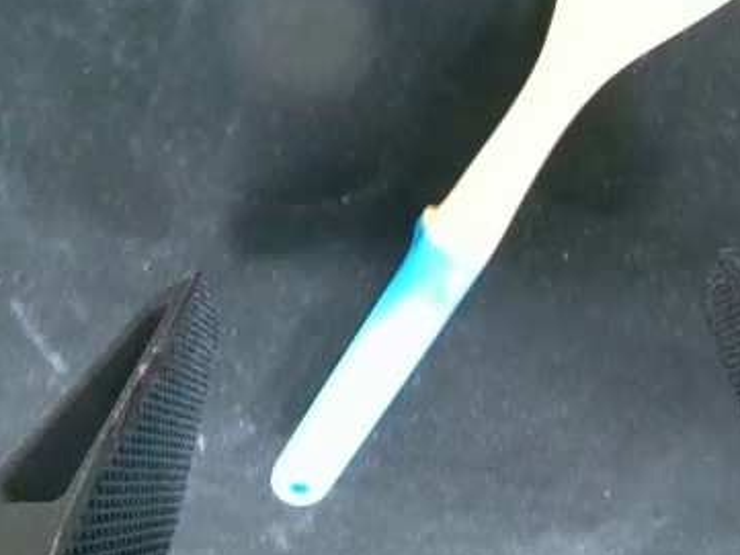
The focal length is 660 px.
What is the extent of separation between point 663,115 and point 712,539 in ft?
0.460

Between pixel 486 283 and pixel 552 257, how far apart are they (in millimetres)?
15

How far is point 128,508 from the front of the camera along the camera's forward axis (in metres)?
0.085

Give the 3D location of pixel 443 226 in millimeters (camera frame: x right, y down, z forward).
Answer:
(14, -10, 127)

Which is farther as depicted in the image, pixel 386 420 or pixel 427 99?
pixel 386 420

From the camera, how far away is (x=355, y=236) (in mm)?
138

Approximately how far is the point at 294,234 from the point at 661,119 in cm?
7.5

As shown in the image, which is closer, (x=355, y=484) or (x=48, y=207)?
(x=48, y=207)

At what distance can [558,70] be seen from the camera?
0.376 ft

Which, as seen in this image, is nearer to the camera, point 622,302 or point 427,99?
point 427,99

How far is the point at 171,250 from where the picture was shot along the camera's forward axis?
0.461 ft

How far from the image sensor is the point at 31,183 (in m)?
0.133

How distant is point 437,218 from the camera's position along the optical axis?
128mm

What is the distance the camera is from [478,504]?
0.603ft

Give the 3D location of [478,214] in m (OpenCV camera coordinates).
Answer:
(0.021, -0.012, 0.124)

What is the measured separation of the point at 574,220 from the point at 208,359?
0.078 metres

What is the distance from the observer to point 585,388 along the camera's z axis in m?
0.160
